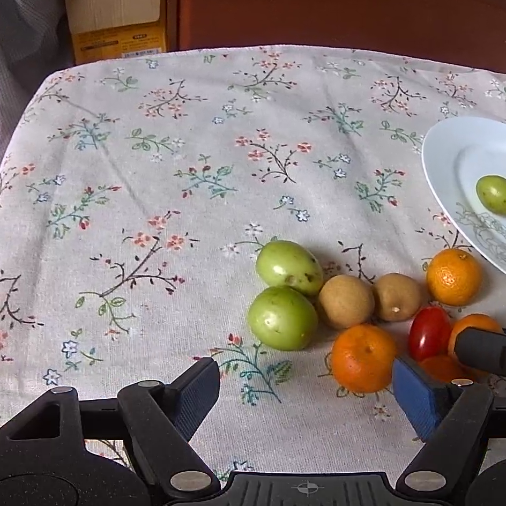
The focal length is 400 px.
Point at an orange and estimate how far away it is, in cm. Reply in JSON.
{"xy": [363, 353], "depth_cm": 17.7}
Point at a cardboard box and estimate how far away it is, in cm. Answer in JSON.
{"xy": [116, 17], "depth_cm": 37.5}
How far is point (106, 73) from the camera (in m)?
0.297
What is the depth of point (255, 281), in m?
0.216
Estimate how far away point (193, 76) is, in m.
0.316
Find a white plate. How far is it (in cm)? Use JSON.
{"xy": [461, 150], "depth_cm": 31.3}
